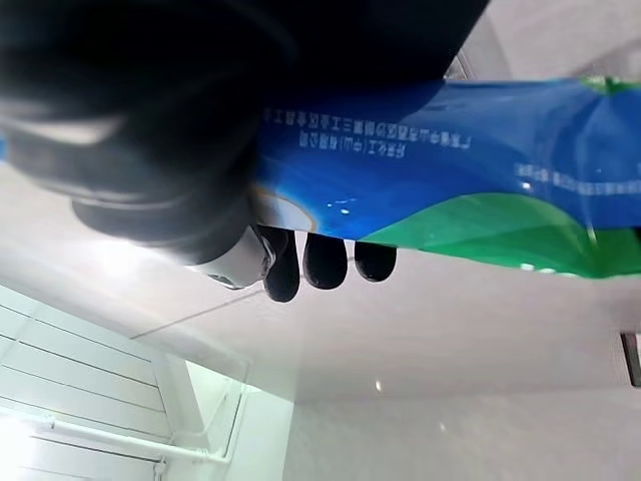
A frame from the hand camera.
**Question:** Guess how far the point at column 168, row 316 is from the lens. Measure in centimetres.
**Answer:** 99.2 cm

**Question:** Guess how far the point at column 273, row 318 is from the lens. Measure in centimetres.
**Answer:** 90.1 cm

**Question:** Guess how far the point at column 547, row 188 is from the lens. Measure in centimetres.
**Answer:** 7.6 cm

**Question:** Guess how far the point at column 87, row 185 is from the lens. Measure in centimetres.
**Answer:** 6.2 cm

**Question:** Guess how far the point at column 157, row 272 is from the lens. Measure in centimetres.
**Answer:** 81.4 cm

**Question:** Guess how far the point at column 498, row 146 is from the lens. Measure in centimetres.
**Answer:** 7.8 cm

